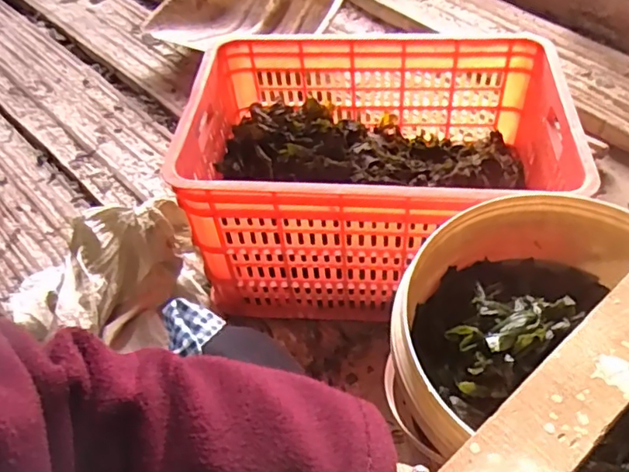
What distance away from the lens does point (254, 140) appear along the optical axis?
3.090 feet

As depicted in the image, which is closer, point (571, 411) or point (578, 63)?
point (571, 411)

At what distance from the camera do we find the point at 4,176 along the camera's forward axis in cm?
128.2

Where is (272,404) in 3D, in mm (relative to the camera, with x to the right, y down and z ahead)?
(-24, 97, 331)

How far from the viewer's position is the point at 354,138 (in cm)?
98.3

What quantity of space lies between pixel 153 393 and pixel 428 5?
147.6 centimetres

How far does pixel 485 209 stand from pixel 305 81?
0.485m

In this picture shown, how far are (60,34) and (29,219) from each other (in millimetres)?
743

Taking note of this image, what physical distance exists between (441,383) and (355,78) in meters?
0.601

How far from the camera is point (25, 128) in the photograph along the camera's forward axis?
1393mm

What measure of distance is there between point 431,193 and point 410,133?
0.420 metres

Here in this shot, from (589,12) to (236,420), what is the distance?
1.516m

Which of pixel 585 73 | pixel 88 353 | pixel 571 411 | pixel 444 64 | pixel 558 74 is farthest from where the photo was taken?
pixel 585 73

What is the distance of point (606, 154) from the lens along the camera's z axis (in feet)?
3.874

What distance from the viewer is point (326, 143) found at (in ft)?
3.078

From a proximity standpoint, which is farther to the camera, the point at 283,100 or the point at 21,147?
the point at 21,147

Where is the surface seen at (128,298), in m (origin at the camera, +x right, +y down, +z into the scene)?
(-0.268, 0.090, 0.834)

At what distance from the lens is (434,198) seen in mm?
686

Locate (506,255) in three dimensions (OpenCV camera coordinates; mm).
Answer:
(235, 23, 686)

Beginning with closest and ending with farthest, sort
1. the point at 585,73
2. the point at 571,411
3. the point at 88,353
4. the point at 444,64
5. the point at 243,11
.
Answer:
1. the point at 88,353
2. the point at 571,411
3. the point at 444,64
4. the point at 585,73
5. the point at 243,11

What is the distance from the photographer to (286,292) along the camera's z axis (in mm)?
894

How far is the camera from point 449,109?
1020 millimetres

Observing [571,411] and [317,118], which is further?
[317,118]
